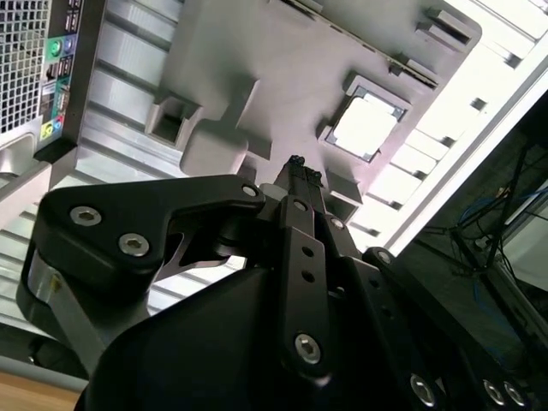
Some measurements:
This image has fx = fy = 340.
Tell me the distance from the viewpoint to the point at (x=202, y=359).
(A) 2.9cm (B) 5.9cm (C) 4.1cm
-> B
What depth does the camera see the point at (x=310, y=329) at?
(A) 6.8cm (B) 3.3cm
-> A
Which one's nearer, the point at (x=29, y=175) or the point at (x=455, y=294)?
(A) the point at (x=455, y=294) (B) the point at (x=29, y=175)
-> B
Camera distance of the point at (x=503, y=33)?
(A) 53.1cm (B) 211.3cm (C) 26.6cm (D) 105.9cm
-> C
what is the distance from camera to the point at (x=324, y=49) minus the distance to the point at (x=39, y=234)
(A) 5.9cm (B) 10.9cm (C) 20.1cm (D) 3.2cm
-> C
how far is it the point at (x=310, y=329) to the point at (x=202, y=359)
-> 2.2cm
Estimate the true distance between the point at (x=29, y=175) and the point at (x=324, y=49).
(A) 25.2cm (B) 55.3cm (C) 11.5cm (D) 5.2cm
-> A
